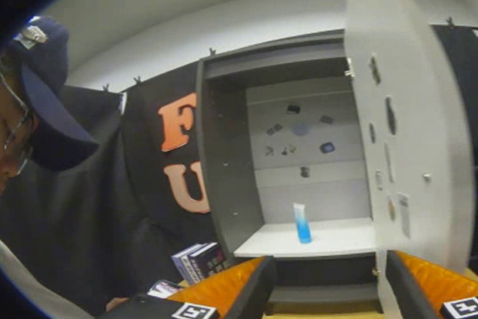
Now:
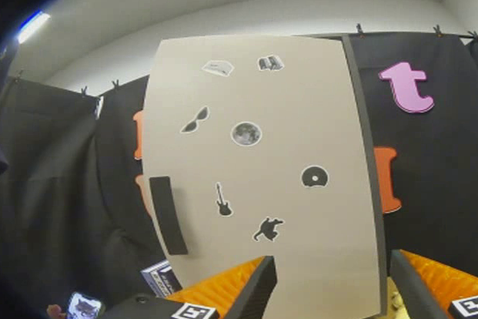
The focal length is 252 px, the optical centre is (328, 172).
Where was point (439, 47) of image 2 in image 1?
[451, 40]
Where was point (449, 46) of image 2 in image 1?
[461, 39]
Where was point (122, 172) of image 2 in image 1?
[150, 164]
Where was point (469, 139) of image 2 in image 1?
out of view
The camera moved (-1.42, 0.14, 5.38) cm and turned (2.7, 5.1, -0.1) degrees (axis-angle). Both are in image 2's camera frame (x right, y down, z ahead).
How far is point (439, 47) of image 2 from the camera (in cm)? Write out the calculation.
Match in image 1: (451, 40)
Lens distortion: too large to triangulate
Depth by eye ≈ 95.5 cm
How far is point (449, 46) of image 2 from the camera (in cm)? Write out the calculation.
Match in image 1: (461, 39)
Lens distortion: too large to triangulate
Depth by eye ≈ 94.7 cm
